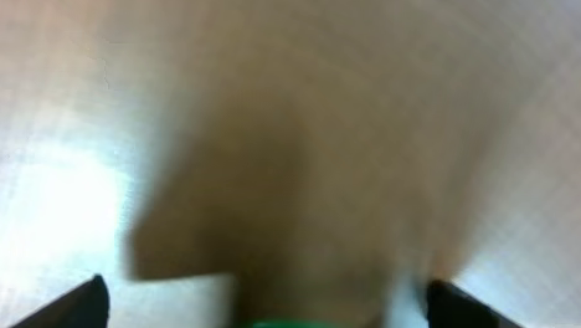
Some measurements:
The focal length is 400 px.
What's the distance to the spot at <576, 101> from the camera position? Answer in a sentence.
The spot at <576, 101> lies at roughly 79 mm from the camera.
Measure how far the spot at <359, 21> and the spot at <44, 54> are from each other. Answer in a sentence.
The vector from the spot at <359, 21> to the spot at <44, 54> has a length of 68 mm.
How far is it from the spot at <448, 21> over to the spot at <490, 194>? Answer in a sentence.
From the spot at <448, 21> to the spot at <490, 194> it is 38 mm.
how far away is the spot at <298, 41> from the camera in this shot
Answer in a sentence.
Measured from the camera, the spot at <298, 41> is 79 mm away.
